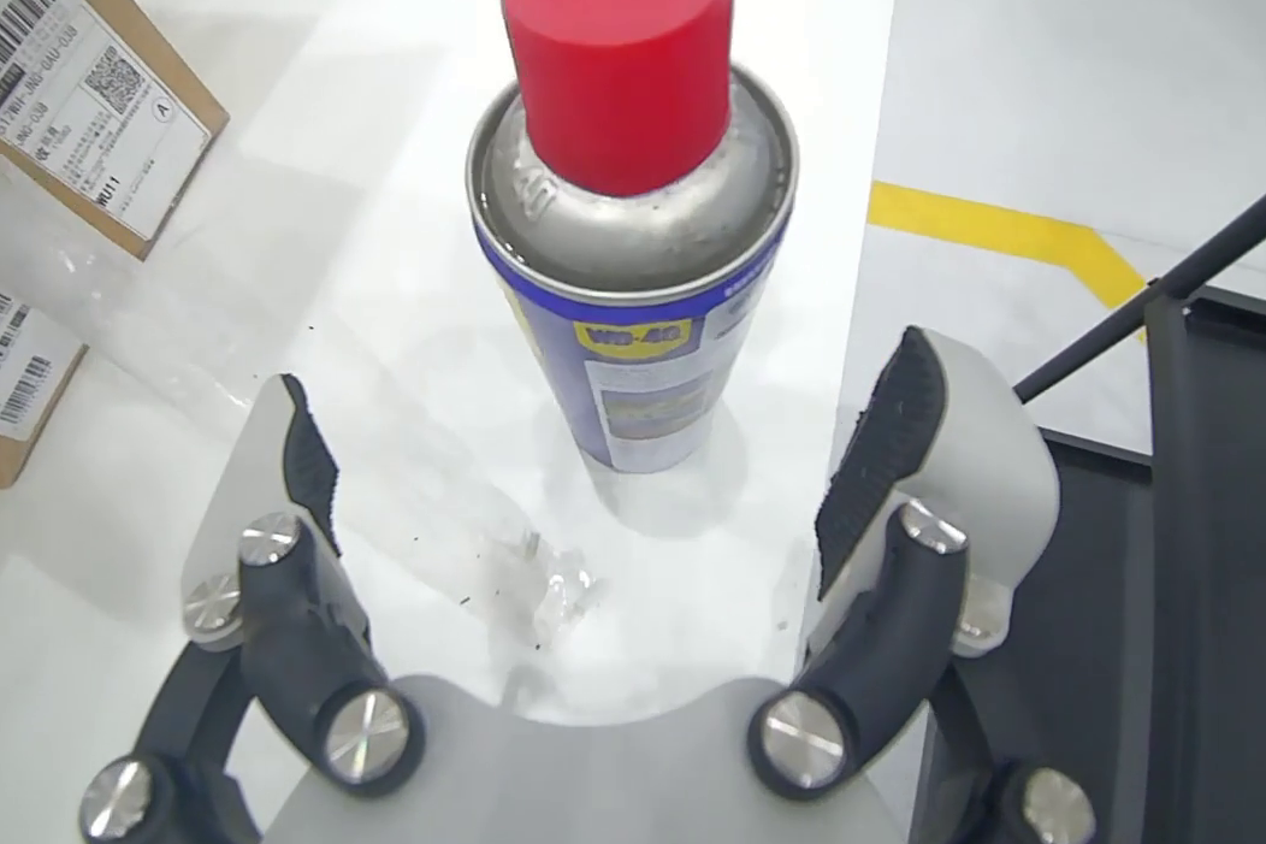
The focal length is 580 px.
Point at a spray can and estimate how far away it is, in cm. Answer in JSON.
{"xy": [633, 173], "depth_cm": 9.2}
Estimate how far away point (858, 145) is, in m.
0.291
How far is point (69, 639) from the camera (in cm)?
23.2
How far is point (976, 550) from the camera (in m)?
0.077
